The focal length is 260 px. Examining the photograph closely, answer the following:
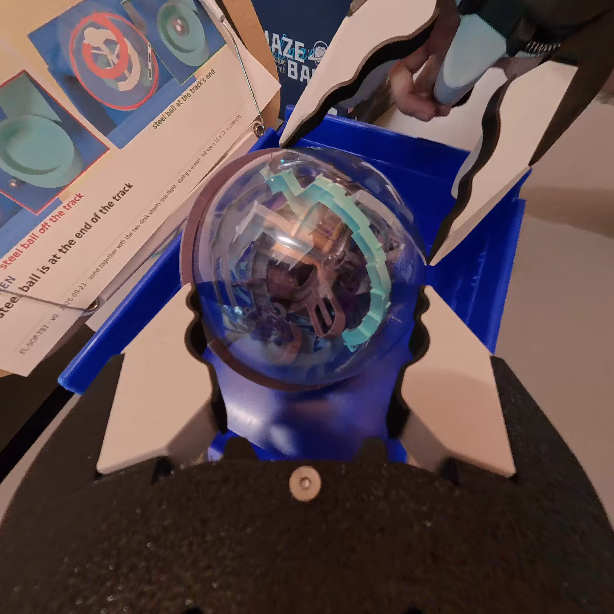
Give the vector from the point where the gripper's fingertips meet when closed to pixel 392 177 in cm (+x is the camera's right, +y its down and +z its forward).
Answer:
(8.1, -10.9, 9.2)

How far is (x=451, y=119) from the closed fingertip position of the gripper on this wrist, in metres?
0.409

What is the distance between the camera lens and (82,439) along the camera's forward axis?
0.061m

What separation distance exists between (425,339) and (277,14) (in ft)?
1.284

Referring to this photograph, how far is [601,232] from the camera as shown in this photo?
11.46 inches

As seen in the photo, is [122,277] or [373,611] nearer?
[373,611]

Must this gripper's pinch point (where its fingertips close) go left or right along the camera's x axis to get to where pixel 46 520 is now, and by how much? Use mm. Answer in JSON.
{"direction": "left", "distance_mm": 49}

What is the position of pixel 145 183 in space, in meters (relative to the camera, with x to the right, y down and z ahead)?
(-0.110, -0.084, 0.175)

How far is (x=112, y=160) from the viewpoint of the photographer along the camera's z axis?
0.163m

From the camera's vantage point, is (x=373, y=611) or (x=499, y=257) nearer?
(x=373, y=611)

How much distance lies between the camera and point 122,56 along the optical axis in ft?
0.528

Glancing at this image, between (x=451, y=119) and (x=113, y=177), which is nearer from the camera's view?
(x=113, y=177)

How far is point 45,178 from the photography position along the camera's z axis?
14.5 centimetres

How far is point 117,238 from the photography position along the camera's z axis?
0.543 ft

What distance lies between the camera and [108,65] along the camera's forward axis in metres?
0.157

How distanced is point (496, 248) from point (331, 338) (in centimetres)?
14.5

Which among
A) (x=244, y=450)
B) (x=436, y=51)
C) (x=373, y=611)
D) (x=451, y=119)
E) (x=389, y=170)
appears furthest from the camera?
(x=451, y=119)

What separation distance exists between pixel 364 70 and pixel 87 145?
16.6cm

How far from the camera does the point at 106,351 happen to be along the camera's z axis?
6.57 inches

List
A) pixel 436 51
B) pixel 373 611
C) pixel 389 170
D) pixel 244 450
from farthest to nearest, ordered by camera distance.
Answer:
1. pixel 389 170
2. pixel 436 51
3. pixel 244 450
4. pixel 373 611

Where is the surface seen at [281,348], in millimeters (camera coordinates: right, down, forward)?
(-13, 21, 134)

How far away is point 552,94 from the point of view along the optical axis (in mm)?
120

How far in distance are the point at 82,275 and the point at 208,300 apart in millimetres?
88

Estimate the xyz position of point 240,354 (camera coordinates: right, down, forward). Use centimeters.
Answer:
(-3.6, 2.5, 13.8)

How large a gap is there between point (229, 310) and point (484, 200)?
0.483 ft

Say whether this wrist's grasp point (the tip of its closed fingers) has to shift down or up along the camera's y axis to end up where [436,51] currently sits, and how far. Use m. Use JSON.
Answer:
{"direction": "up", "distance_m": 0.145}

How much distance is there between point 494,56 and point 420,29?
0.046 meters
